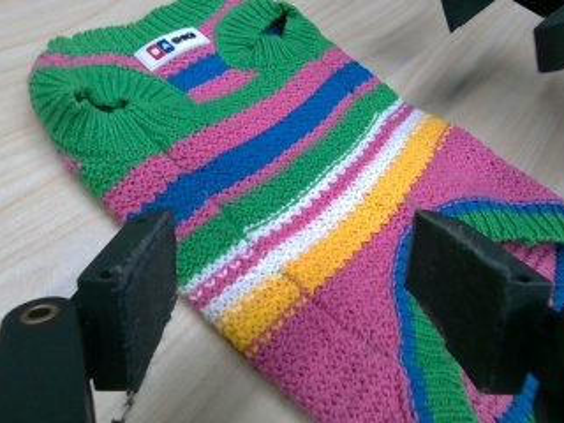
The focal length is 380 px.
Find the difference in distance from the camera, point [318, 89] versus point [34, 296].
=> Roughly 3.0 inches.
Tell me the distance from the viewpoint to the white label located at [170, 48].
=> Roughly 7.4 inches.
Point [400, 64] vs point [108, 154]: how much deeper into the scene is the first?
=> Roughly 4.3 inches.
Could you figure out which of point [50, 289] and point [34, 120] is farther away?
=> Point [34, 120].
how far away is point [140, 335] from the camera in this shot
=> Roughly 2.8 inches.
